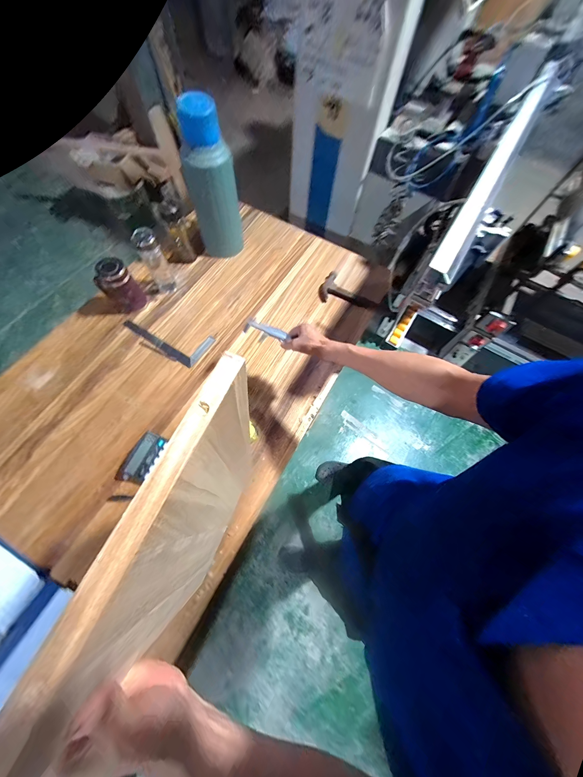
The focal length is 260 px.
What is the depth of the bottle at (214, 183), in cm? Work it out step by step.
Opposite edges: (196, 90), (220, 257)
Real span across the view ≈ 54.6 cm
Span in the image = √((220 - 196)² + (257 - 90)²) = 169 px
Distance = focal length · real span / span in the image = 260 · 54.6 / 169 = 84.0 cm
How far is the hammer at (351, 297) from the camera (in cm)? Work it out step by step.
Opposite edges: (318, 295), (396, 314)
Real span across the view ≈ 30.6 cm
Span in the image = √((396 - 318)² + (314 - 295)²) = 80 px
Distance = focal length · real span / span in the image = 260 · 30.6 / 80 = 99.5 cm
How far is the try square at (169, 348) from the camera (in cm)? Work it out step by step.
Opposite edges: (123, 323), (215, 341)
Real span across the view ≈ 30.9 cm
Span in the image = √((215 - 123)² + (341 - 323)²) = 94 px
Distance = focal length · real span / span in the image = 260 · 30.9 / 94 = 85.5 cm
